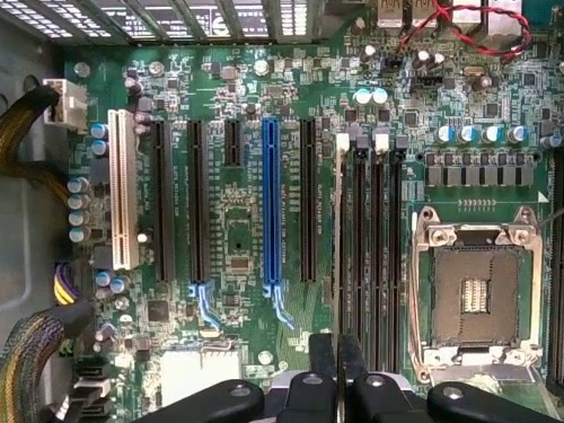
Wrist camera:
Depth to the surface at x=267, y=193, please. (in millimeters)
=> 240 mm
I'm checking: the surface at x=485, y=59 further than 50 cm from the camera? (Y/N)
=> N
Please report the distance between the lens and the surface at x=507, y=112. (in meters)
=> 0.243 m
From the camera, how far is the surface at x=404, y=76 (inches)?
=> 9.6 in
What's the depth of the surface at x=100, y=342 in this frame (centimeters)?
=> 24.6 cm
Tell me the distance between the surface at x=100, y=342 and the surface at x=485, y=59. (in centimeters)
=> 26.4 cm
